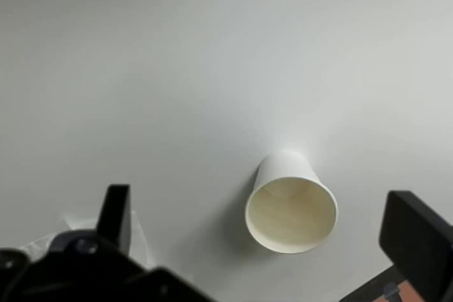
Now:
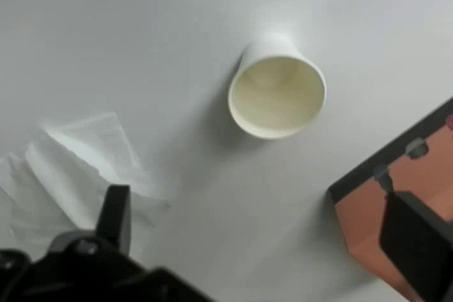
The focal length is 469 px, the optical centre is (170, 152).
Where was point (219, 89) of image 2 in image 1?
[235, 197]
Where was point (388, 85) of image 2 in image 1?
hidden
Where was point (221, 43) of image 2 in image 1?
[239, 156]
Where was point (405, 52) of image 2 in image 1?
[413, 176]
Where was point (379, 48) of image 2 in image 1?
[388, 171]
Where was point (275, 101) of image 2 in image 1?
[288, 214]
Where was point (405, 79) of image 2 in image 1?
hidden
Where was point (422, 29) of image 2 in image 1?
[429, 157]
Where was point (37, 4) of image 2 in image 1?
[73, 109]
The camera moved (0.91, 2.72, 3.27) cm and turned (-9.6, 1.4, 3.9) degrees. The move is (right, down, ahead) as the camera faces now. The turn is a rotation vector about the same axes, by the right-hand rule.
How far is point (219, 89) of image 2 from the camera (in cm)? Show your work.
Match in image 1: (235, 197)
Lens distortion: small
Corrected for the turn = (235, 197) rotated by (9.6, -1.4, -3.9) degrees = (223, 114)
Disparity in y = 114 − 89 = 25 px
Pixels from centre = 114 − 152 = -38 px
Depth = (focal length × move down − pixels from centre × move ahead) ÷ disparity = (469 × 2.72 − (-38) × 3.27) ÷ 25 = (1275.68 − (-124.26)) ÷ 25 = 1399.94 ÷ 25 = 56.0 cm
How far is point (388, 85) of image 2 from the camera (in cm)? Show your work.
Match in image 1: hidden, so can't triangulate
Depth ≈ 52.7 cm
